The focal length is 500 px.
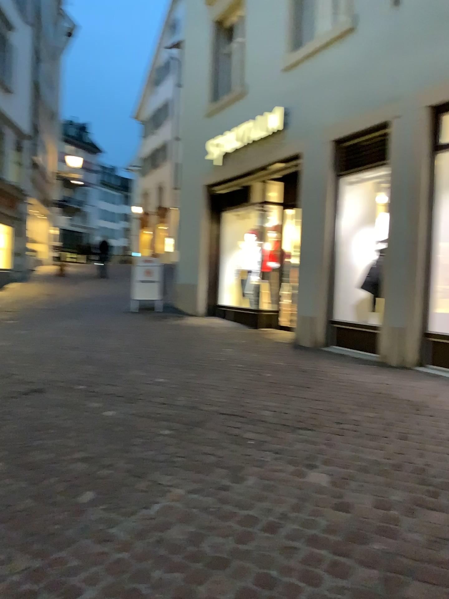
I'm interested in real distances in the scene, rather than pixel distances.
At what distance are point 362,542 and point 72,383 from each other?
10.7 feet

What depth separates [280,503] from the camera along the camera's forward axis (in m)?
2.42

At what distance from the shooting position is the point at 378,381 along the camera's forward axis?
448 centimetres

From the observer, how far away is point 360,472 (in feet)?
8.80

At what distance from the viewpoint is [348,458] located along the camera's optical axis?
2855 millimetres

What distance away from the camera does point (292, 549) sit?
2.05 m

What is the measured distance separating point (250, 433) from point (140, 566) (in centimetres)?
141

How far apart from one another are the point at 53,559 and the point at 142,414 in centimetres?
171

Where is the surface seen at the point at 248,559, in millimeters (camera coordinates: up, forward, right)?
(-1077, 2010, 98)

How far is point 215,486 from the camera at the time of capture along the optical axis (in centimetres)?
261

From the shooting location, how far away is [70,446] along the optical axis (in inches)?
126

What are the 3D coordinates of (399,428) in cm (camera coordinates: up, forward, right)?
(-89, 328, 116)

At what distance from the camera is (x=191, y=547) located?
2.10 metres

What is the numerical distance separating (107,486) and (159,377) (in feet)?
7.10

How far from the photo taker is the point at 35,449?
3.18 meters

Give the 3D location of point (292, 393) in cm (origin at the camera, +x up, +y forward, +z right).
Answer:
(-83, 414, 57)

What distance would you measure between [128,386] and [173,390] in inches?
18.1
